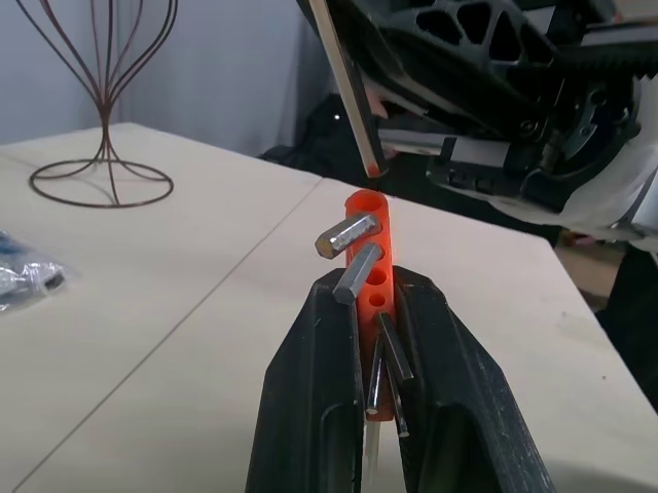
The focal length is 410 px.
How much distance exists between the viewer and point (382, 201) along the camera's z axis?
0.089m

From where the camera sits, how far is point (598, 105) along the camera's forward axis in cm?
10.6

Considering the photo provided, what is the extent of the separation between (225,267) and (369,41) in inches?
13.03

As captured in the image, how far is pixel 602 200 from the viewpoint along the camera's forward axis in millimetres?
123

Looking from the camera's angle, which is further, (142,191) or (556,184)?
(142,191)

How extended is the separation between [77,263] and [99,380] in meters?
0.138

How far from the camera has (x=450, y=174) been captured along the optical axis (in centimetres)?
12.0

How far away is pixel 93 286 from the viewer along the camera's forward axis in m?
0.320

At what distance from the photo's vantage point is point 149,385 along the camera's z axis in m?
0.250

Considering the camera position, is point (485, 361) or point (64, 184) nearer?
point (485, 361)

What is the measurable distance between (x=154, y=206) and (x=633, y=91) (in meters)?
0.454

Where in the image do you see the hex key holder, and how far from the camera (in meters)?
(377, 330), 0.079 meters

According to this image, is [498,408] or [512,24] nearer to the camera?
[498,408]

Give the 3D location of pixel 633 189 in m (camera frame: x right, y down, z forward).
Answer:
(0.093, -0.018, 0.123)

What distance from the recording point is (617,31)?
98mm

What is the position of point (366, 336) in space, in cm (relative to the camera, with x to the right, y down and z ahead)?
(0.7, 1.7, 7.9)

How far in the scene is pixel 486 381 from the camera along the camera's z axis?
63 millimetres
